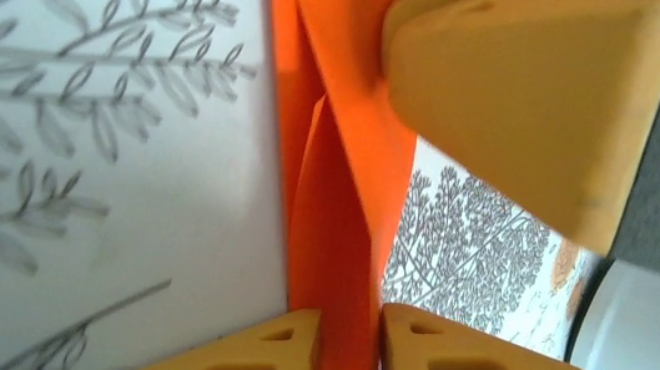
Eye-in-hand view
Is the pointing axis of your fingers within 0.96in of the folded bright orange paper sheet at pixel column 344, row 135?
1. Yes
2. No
2. No
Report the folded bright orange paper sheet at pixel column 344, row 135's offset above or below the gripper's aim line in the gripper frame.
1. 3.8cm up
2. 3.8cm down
1. 3.8cm up
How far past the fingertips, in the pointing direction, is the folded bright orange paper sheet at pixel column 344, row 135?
0.7cm
